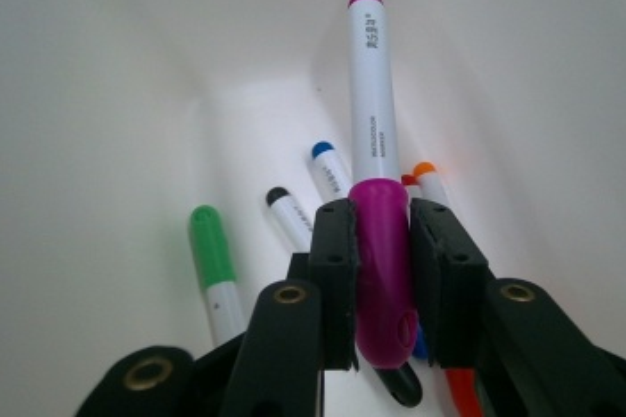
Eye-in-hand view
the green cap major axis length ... 4.2 cm
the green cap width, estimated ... 1.8 cm
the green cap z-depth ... 20.5 cm
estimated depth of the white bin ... 22.3 cm
